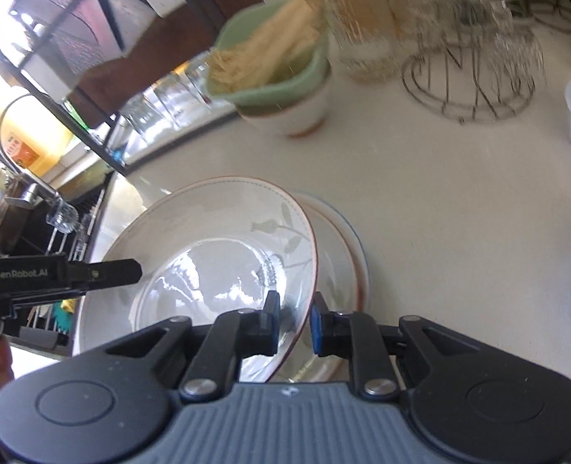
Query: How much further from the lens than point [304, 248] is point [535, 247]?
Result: 2.9 centimeters farther.
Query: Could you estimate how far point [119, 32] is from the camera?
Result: Its depth is about 30.1 centimeters.
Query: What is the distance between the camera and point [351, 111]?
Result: Close to 34.1 centimeters.
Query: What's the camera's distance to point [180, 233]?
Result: Maybe 21.2 centimeters.
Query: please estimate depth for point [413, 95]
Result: Roughly 31.2 centimeters.
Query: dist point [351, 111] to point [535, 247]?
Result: Close to 25.3 centimeters.
